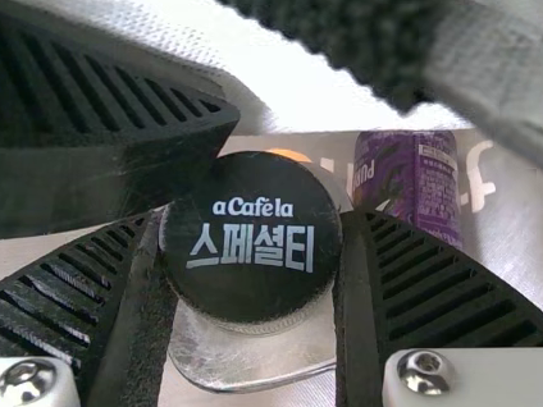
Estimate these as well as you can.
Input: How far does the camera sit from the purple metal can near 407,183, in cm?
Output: 23.6
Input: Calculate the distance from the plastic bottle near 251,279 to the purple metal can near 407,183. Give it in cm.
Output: 15.2
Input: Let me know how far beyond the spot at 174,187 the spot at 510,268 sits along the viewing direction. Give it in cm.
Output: 16.6
